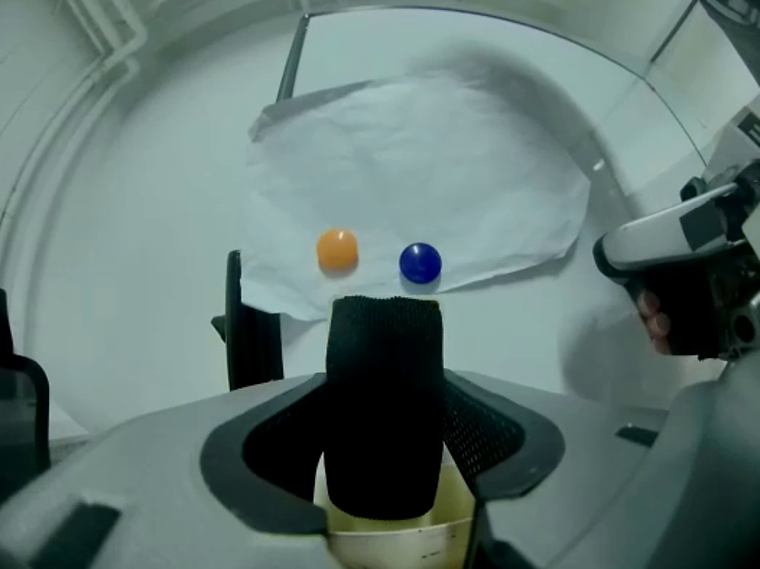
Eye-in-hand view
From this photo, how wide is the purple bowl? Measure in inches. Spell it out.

Not in frame.

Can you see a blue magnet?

Yes.

